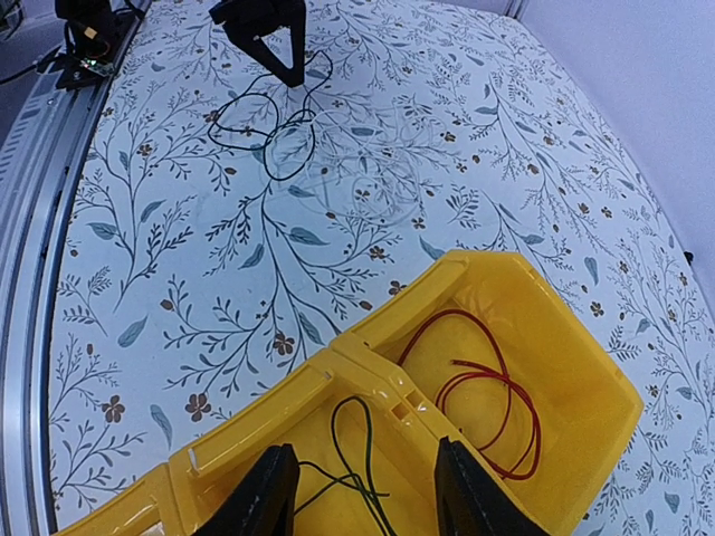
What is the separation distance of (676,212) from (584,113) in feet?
0.682

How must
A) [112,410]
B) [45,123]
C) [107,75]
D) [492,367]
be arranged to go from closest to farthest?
1. [112,410]
2. [492,367]
3. [45,123]
4. [107,75]

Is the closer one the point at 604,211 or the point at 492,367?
the point at 492,367

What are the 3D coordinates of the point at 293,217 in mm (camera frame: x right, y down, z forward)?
(-54, -39, 306)

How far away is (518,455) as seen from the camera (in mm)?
237

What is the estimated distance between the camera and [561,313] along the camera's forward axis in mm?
213

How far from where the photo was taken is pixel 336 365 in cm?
20.5

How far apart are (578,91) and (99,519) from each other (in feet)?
2.550

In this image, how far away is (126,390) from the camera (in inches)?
8.59

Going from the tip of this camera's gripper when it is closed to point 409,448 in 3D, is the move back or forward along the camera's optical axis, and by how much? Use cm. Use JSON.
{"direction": "forward", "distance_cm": 7.4}

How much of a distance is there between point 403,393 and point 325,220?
17.4 centimetres

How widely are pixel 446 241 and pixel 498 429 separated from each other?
6.29 inches

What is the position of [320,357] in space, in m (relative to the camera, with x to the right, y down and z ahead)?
(-0.023, 0.054, 0.218)

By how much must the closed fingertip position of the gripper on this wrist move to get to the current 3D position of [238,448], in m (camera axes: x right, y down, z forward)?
(-0.066, 0.045, 0.087)

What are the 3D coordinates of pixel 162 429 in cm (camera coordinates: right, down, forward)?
(-12.9, 10.8, 21.2)

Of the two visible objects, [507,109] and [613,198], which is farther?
[507,109]

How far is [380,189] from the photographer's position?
1.101ft

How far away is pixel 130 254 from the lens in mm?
265

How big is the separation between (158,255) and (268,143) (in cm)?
14.7

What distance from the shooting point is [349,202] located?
0.322m

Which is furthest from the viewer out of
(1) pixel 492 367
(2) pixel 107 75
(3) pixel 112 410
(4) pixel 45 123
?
(2) pixel 107 75

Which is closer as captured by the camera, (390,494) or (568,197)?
(390,494)

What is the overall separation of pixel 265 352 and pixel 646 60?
65.3cm

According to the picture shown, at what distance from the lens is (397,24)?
0.510 m

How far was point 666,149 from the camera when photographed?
1.382 feet

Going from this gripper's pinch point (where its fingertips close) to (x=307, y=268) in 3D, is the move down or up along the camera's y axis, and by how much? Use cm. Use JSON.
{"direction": "up", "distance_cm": 5.0}

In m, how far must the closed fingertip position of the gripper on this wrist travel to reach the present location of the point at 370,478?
0.150
